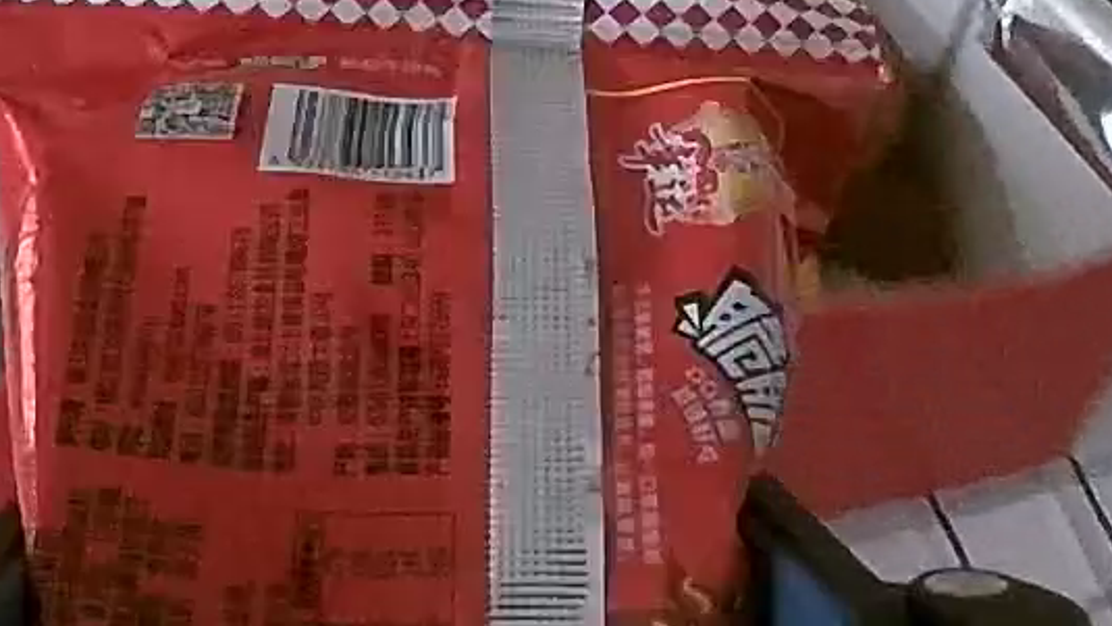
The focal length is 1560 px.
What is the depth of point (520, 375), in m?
0.137
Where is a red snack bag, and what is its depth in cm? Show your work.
Position in the image: (412, 265)
Edge pixels: (9, 403), (778, 411)
Span in pixels = sqrt((778 - 9)^2 + (411 - 403)^2) = 769 px
Real span ≈ 6.9 cm
Depth = focal length * real span / span in pixels = 1560 * 6.9 / 769 = 14.0 cm
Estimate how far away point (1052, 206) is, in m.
0.376
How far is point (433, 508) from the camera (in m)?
0.131
